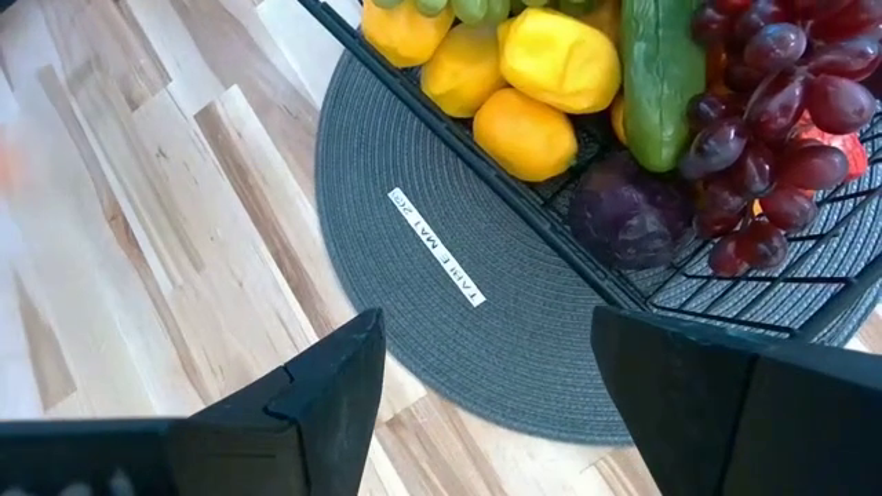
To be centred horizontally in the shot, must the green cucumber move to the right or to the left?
left
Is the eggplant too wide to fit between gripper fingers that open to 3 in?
nope
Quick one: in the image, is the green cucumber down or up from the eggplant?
up
